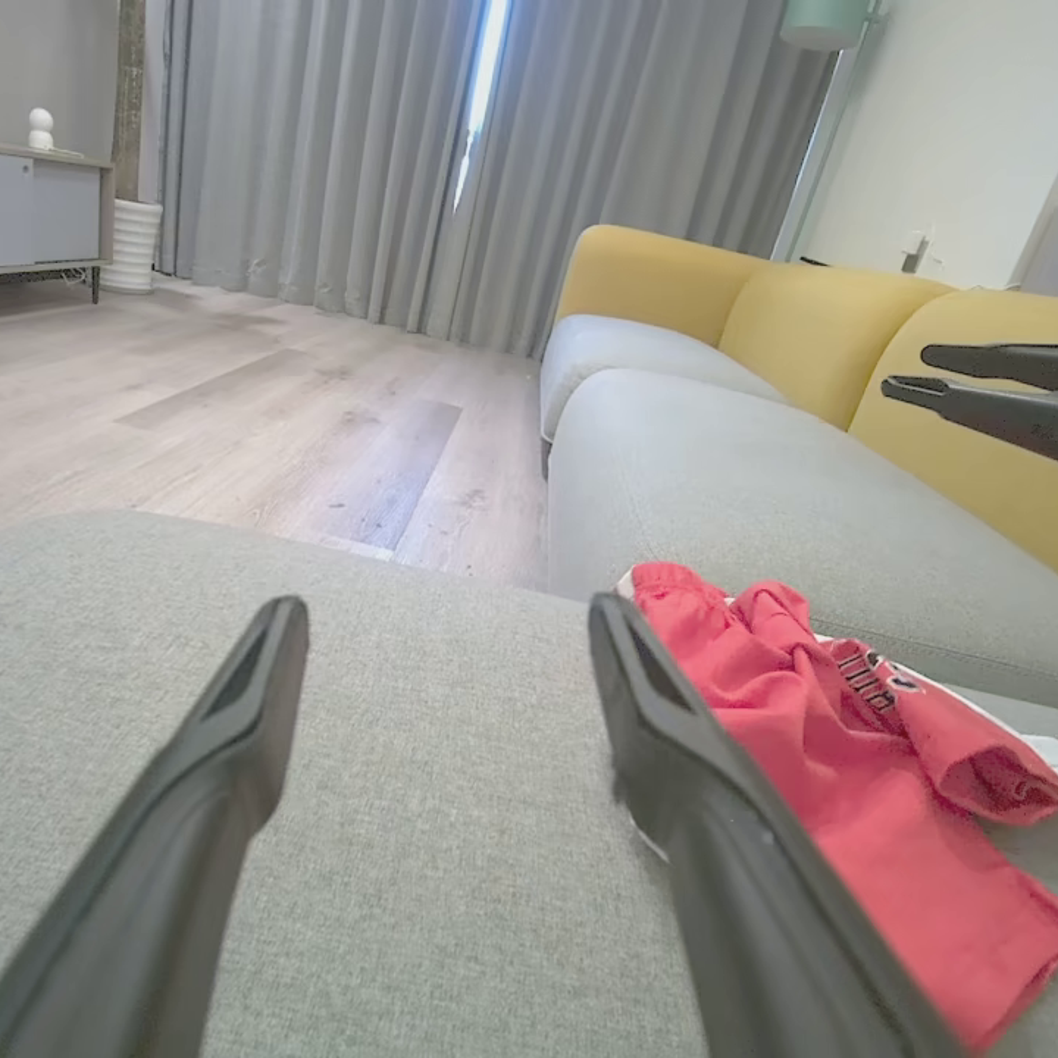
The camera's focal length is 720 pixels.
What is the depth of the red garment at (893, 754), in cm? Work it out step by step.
True size: about 20.0 cm
Edges: (764, 583), (1056, 970)
Size in pixels = sqrt((1056 - 764)^2 + (970 - 583)^2) = 485 px
Depth = focal length * true size / size in pixels = 720 * 20.0 / 485 = 29.7 cm
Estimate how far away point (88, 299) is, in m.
2.74
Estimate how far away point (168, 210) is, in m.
3.51
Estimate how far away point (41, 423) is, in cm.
151.2
